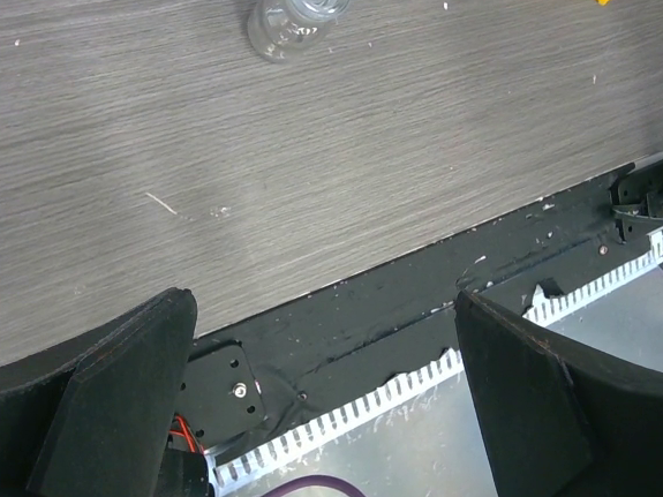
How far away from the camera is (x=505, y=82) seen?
405mm

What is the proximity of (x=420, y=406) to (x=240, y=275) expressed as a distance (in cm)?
20.9

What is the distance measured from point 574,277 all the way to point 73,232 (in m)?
0.459

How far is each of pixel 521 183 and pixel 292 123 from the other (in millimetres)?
231

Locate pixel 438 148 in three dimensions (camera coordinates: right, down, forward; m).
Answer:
(0.093, -0.087, 0.388)

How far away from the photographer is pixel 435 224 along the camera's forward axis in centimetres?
39.8

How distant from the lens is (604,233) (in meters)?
0.478

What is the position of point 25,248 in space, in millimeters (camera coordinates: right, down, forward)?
(-193, 0, 285)

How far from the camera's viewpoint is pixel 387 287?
1.270ft

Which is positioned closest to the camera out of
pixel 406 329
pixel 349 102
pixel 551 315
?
pixel 349 102

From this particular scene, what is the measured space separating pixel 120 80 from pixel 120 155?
0.048m

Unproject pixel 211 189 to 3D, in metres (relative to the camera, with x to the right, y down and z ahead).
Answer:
(-0.085, -0.042, 0.323)

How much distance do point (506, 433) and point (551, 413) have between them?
0.97 inches

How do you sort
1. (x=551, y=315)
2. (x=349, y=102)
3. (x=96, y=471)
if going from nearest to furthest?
(x=96, y=471) < (x=349, y=102) < (x=551, y=315)

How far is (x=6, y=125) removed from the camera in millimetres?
272

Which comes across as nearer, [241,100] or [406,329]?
[241,100]

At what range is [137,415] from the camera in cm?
10.5

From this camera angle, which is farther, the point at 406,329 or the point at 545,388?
the point at 406,329

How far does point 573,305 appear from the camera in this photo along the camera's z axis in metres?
0.477

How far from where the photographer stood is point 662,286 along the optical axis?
1.736 feet

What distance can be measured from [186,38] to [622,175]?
1.476ft

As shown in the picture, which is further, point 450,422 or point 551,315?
point 551,315

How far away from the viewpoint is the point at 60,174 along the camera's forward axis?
286mm
